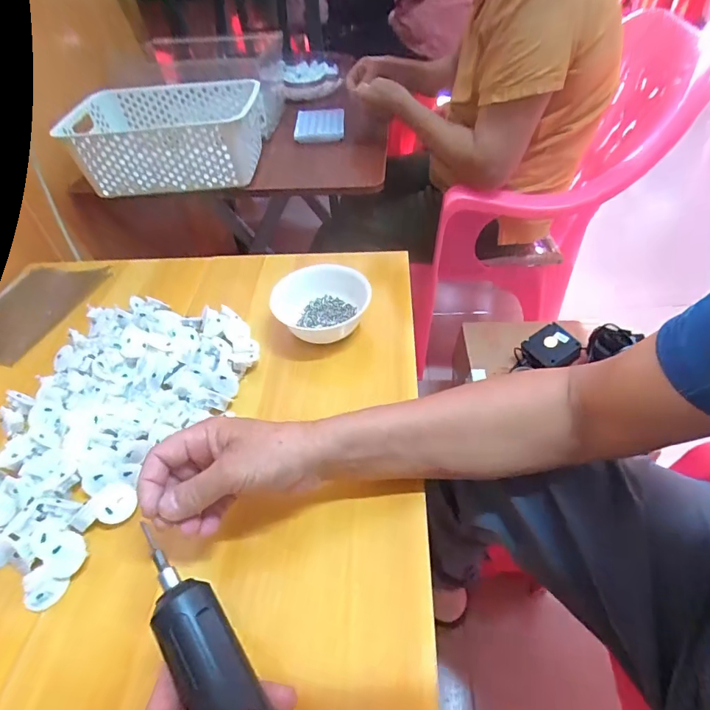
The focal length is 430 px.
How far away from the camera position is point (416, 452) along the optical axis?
1.138 feet

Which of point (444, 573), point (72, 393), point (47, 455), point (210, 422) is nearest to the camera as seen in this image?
point (210, 422)

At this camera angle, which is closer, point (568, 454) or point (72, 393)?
point (568, 454)

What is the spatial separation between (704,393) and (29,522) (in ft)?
1.692

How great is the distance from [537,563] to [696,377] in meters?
0.235

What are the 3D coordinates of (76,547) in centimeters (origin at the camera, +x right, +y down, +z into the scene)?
(-23.0, 15.9, 35.9)

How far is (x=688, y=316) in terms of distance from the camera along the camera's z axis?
10.75 inches

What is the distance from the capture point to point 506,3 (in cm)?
59.9

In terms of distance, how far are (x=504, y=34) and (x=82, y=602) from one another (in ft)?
2.687

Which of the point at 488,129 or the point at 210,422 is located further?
the point at 488,129

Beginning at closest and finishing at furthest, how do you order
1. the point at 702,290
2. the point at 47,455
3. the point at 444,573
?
the point at 47,455 < the point at 444,573 < the point at 702,290

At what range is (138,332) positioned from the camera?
0.518 meters

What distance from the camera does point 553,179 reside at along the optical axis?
75.8 cm

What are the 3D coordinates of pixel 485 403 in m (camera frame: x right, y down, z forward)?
(0.107, 0.040, 0.351)

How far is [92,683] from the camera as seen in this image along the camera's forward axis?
1.008ft

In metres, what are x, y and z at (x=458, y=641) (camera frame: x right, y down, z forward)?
(0.174, 0.485, 0.733)

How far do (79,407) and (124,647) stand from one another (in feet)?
0.772

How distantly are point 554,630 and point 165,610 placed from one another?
0.723m

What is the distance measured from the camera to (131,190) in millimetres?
733

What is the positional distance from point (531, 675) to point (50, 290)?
3.079 feet

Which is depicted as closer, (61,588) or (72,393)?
(61,588)

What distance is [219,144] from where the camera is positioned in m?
0.669

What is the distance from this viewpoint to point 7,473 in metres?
0.403
